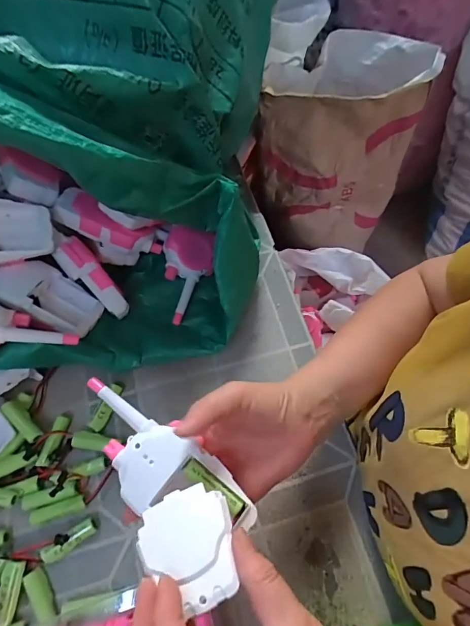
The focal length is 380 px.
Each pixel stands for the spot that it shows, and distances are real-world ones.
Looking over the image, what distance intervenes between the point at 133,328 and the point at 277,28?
2.344ft

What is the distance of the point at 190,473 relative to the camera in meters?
0.28

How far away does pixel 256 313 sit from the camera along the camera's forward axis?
0.47 metres

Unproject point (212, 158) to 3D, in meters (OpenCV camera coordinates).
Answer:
(-0.024, -0.163, 0.402)

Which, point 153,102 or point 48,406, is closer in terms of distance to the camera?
point 153,102

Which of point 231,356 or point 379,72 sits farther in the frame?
point 379,72

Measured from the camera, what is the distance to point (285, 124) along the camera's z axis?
87.8 cm

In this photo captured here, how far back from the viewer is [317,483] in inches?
15.05

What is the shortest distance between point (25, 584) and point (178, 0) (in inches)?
21.83

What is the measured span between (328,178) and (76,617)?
961 millimetres

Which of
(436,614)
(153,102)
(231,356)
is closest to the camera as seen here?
(436,614)

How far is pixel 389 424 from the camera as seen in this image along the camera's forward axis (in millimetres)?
292

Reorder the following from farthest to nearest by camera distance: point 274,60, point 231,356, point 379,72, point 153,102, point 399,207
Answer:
point 399,207 > point 379,72 > point 274,60 > point 231,356 > point 153,102

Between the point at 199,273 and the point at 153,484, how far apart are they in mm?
256

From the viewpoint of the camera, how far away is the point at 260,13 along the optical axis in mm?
553

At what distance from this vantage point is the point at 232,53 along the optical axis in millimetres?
423

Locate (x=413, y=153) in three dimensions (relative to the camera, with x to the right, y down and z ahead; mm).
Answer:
(572, -508, 1202)

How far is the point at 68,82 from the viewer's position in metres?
0.31

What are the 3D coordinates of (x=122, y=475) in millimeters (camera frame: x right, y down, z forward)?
(-85, 123, 283)

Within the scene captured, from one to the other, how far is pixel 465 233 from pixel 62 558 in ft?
4.21

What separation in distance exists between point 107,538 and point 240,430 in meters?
0.19

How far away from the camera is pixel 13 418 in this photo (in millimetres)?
387

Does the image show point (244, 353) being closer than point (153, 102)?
No
